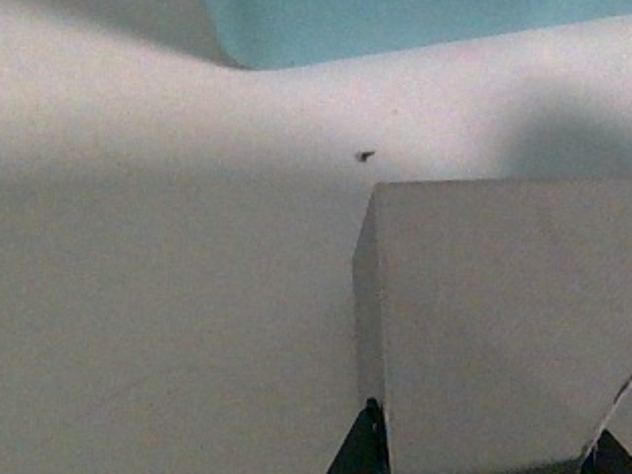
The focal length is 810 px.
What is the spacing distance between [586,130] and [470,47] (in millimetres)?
35

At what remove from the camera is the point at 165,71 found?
0.619 ft

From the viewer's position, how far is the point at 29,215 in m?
0.178

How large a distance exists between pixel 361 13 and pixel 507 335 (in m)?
0.097

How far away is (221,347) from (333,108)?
60 mm

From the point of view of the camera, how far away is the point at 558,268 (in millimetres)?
90

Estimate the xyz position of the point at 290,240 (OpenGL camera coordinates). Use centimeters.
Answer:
(-0.5, -0.1, -18.0)

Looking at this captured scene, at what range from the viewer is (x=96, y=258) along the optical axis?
0.176m

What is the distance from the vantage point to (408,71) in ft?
0.630

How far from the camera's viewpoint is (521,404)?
87 millimetres

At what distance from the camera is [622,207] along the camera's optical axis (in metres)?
0.091

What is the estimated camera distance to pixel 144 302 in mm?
174

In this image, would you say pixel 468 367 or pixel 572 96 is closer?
pixel 468 367

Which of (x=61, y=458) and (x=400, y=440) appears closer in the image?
(x=400, y=440)

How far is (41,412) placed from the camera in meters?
0.167

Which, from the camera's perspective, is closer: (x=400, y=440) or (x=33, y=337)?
(x=400, y=440)

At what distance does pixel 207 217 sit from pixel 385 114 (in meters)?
0.048

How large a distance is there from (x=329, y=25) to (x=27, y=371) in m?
0.094

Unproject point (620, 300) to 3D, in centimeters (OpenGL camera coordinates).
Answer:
(3.5, -0.7, -8.9)

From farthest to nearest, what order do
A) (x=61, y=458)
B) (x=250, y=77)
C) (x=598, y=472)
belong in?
(x=250, y=77), (x=61, y=458), (x=598, y=472)

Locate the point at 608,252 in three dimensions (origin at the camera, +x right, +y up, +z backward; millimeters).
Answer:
(34, -2, -90)

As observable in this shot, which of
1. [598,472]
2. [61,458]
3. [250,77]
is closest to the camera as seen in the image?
[598,472]
